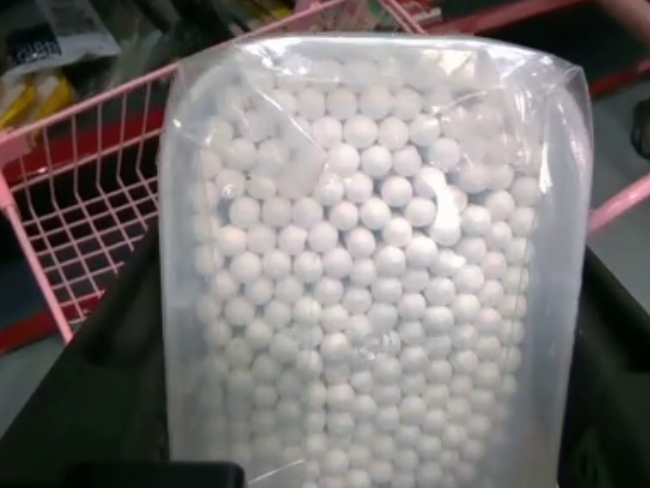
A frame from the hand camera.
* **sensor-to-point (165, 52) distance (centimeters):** 82.0
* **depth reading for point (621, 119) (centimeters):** 177.1
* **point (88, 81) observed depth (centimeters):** 77.2
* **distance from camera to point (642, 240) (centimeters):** 155.6
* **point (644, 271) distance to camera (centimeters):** 151.5
